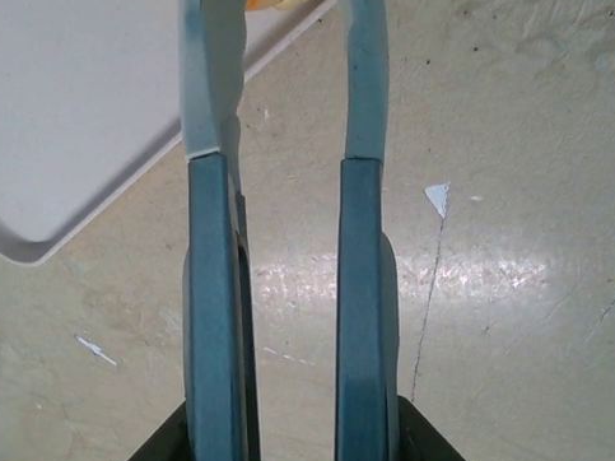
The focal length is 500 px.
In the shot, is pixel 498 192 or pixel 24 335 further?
pixel 24 335

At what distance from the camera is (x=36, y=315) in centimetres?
32.5

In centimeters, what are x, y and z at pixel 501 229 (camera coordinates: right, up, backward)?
(7.3, 0.0, -19.2)

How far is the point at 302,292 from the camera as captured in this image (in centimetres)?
23.8

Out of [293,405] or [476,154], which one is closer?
[476,154]

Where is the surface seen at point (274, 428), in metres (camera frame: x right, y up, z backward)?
(-0.020, -0.117, -0.288)

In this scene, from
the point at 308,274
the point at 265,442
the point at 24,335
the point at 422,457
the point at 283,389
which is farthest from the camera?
the point at 24,335

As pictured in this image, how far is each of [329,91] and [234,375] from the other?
5.52 inches

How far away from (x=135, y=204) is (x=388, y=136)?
0.13 m

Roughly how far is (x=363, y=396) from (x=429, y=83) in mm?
134

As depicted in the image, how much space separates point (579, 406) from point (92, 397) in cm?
30.3

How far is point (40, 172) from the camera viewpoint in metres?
0.26

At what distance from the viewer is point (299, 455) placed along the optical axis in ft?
0.95

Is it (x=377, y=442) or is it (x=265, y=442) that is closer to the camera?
(x=377, y=442)

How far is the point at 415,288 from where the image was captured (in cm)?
21.5

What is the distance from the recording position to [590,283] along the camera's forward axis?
0.19 m

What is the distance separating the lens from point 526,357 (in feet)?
0.69

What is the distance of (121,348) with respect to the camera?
1.005ft

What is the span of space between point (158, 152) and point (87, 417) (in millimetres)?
239

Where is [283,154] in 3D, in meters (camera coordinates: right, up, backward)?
(-0.010, 0.032, -0.210)

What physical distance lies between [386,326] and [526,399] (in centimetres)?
17.5

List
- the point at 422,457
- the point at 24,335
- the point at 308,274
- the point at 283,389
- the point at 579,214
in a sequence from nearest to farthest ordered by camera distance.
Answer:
the point at 422,457
the point at 579,214
the point at 308,274
the point at 283,389
the point at 24,335

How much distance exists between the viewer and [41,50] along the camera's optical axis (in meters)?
0.23
